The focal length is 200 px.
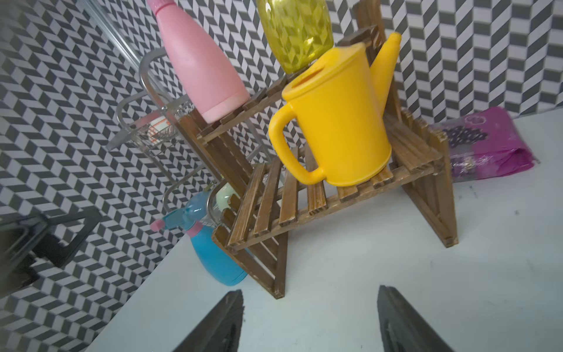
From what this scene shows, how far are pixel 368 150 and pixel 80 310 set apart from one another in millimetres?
807

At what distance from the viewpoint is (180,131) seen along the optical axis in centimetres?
30.7

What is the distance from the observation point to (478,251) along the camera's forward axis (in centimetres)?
25.7

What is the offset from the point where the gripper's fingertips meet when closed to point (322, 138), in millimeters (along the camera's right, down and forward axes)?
(26, -93, 109)

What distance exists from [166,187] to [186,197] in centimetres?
8.4

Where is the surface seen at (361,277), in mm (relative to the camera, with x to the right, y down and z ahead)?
(105, 135, 300)

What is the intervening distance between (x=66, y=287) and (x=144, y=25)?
0.732 metres

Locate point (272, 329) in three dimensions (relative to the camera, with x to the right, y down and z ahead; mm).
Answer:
(-32, 212, 305)

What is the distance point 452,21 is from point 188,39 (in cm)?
44.3

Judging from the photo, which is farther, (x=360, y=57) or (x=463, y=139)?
(x=463, y=139)

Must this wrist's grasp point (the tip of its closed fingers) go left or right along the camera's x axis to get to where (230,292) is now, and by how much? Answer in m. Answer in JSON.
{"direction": "left", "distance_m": 0.032}

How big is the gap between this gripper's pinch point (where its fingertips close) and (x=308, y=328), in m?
0.237

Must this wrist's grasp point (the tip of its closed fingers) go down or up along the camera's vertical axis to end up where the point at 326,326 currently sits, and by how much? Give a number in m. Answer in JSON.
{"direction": "down", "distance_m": 0.135}

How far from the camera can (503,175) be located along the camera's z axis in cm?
31.0

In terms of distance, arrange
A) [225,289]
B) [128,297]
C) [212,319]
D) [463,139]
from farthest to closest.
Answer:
[128,297] → [225,289] → [463,139] → [212,319]

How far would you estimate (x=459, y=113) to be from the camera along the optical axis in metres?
0.431

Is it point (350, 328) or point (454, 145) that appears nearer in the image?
point (350, 328)

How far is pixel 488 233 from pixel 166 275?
710 millimetres

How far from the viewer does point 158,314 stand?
45.2 centimetres

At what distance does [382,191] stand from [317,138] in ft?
0.295

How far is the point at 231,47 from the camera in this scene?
20.82 inches

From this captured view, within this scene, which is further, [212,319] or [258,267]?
[258,267]

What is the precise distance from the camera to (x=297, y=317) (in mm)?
300

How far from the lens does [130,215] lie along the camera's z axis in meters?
0.637

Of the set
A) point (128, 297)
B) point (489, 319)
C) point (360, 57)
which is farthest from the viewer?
point (128, 297)

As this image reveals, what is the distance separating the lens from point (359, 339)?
247mm

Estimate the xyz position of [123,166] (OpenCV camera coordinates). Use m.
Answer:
(-0.553, -0.048, 0.641)
